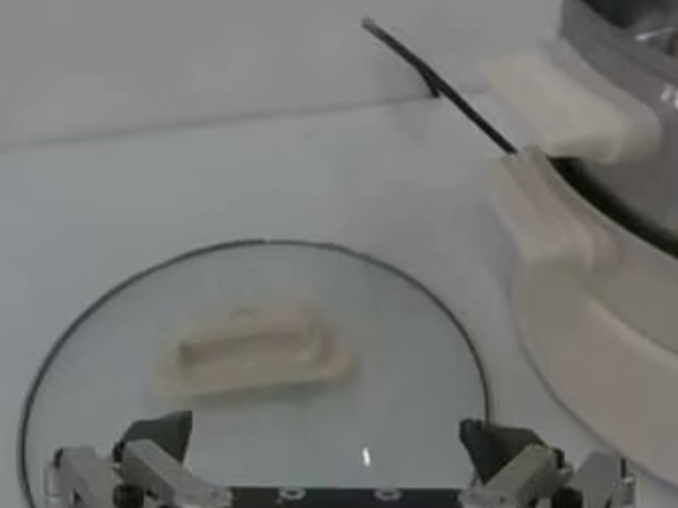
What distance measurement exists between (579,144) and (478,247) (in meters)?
0.233

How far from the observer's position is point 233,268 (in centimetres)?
48.7

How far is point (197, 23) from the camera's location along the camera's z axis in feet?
1.919

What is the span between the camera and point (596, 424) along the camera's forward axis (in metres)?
0.377

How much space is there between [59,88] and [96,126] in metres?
0.048

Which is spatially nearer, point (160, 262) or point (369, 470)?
point (369, 470)

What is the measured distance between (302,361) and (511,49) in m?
0.436

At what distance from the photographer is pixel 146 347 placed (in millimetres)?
431

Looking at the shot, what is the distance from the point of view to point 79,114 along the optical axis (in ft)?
1.997

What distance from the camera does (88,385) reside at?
407mm

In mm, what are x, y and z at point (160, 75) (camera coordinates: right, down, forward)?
(-164, -163, 605)

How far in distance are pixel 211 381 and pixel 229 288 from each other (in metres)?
0.102

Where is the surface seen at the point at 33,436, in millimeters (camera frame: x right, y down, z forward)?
(-181, 108, 380)

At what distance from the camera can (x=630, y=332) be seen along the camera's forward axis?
1.115 ft

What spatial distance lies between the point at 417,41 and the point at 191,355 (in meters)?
0.403

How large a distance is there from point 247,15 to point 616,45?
1.269ft

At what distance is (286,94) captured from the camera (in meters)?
0.646

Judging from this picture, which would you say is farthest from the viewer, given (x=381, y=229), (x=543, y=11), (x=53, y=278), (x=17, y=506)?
(x=543, y=11)

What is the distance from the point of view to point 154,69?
601 mm

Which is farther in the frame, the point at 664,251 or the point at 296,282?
the point at 296,282

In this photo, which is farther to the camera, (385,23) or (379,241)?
(385,23)

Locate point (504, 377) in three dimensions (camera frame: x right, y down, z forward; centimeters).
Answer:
(10.2, 7.7, 42.0)

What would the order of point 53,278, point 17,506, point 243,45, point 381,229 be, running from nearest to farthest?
point 17,506
point 53,278
point 381,229
point 243,45
